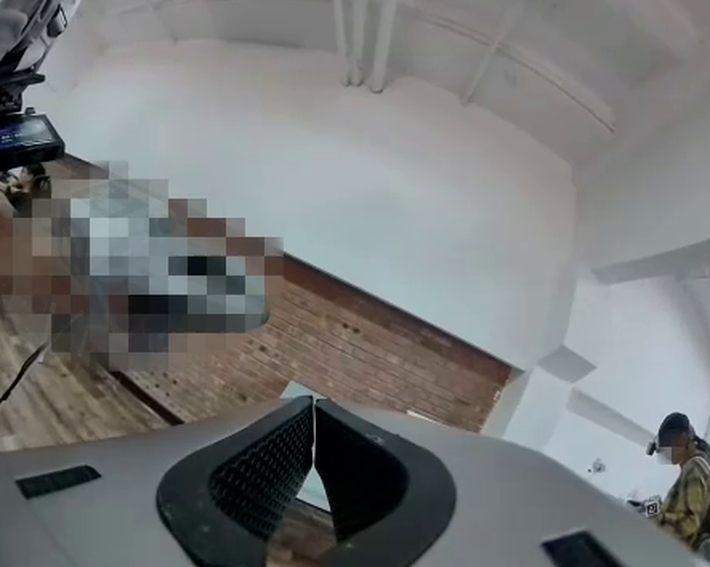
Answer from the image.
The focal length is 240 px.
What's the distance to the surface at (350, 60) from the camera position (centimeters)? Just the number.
129

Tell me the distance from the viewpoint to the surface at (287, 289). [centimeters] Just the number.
148

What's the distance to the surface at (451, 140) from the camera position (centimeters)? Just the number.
153

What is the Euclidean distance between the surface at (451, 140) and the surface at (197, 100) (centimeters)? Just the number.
202

